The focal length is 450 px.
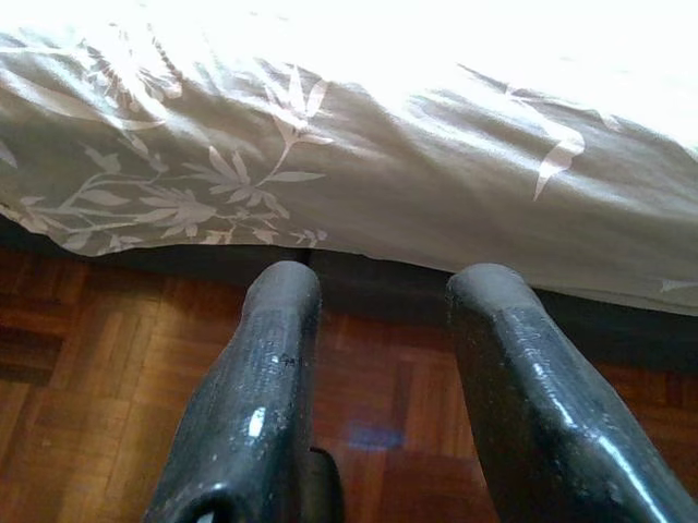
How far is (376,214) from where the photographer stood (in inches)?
14.49

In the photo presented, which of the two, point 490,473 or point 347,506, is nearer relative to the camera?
point 490,473

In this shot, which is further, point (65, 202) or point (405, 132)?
point (65, 202)

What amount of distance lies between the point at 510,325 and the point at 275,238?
1.237ft

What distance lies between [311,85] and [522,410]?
30.3 centimetres

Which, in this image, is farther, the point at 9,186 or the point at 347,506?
the point at 347,506

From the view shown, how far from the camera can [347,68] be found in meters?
0.32

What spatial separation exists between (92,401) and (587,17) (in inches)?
30.61

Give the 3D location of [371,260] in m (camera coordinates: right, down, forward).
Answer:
(0.022, 0.004, 0.481)

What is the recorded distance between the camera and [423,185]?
336 mm

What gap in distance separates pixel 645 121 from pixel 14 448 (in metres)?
0.86

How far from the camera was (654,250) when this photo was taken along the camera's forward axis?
353 mm

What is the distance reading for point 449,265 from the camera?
419 millimetres

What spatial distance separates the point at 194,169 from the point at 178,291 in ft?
1.36

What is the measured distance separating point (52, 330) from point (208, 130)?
55.7 centimetres

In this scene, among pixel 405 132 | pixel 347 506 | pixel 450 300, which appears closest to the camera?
pixel 450 300

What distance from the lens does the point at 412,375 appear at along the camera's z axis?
68.8 cm

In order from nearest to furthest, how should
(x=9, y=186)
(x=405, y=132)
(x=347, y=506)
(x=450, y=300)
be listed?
1. (x=450, y=300)
2. (x=405, y=132)
3. (x=9, y=186)
4. (x=347, y=506)

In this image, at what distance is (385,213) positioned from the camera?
14.37 inches

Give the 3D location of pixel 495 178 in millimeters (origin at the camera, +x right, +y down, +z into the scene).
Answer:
(108, -59, 327)

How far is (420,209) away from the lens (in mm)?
356

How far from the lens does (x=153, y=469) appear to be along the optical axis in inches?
24.98

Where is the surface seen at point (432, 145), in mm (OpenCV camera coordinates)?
(60, -82, 322)
